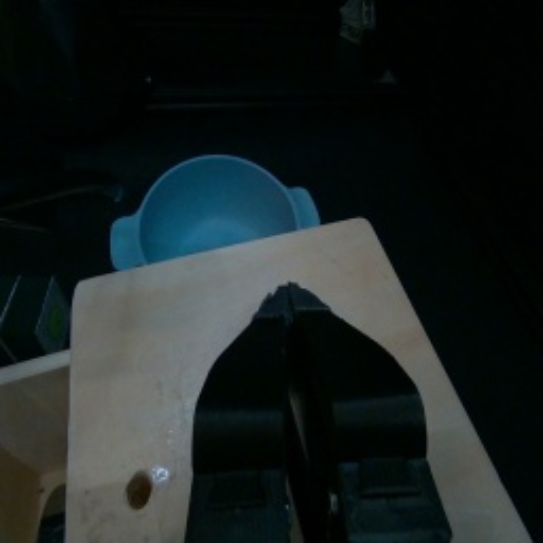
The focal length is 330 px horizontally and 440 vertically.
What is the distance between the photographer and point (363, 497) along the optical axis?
0.067 m

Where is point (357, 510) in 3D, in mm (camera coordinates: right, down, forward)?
(17, 36, 65)

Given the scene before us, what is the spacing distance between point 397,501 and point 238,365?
1.69 inches

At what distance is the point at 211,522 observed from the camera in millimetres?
64

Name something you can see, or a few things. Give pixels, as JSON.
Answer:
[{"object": "wooden box", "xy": [126, 372]}]

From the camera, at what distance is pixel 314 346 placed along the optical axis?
95mm

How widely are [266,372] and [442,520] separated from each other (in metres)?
0.044

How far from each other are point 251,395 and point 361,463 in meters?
0.026

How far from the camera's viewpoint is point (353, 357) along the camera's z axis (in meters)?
0.088

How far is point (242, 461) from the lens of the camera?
2.77 inches

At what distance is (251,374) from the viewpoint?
3.29 inches

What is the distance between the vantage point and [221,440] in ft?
0.230

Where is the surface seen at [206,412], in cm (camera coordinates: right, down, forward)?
(-1.4, 2.3, 7.2)

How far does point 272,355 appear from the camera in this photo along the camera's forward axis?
92 millimetres
